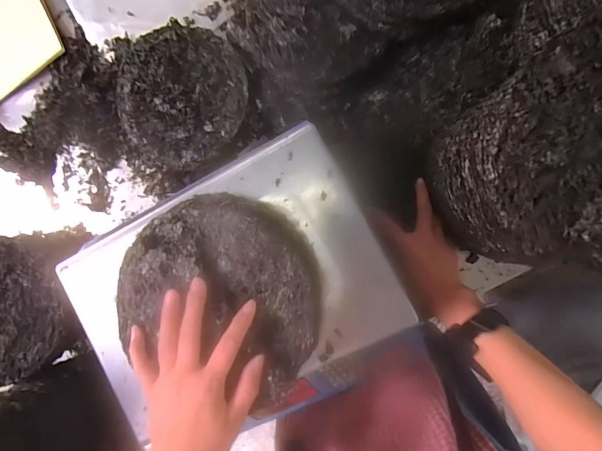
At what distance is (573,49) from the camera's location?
0.280m

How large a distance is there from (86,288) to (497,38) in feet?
1.969

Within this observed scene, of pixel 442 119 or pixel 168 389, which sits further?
pixel 442 119

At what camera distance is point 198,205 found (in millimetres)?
337

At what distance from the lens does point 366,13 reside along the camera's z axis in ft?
1.526

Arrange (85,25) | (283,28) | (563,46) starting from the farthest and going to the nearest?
1. (85,25)
2. (283,28)
3. (563,46)

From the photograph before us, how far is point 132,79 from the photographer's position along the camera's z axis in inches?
20.07

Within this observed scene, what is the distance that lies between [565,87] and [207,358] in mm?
352

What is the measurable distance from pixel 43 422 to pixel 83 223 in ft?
1.012

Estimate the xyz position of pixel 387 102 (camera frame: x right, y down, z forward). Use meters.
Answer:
(0.122, -0.177, 0.534)

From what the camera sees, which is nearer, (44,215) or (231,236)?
(231,236)

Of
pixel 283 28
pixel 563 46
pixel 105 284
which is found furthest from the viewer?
pixel 283 28

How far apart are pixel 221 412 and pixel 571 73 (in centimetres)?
37.7

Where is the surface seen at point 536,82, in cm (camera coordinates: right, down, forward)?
(17.1, -10.5, 28.2)

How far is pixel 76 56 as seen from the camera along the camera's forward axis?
55.6 cm

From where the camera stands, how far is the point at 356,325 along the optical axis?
37.9 centimetres

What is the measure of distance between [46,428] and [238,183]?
1.122 ft

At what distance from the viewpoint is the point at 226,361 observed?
0.312m

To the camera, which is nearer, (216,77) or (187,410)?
(187,410)

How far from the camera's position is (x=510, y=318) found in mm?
928

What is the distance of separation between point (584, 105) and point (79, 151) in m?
0.645

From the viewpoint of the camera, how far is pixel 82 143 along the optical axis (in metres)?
0.575

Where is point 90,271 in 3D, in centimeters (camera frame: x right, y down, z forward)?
(-24.2, 5.3, 40.0)
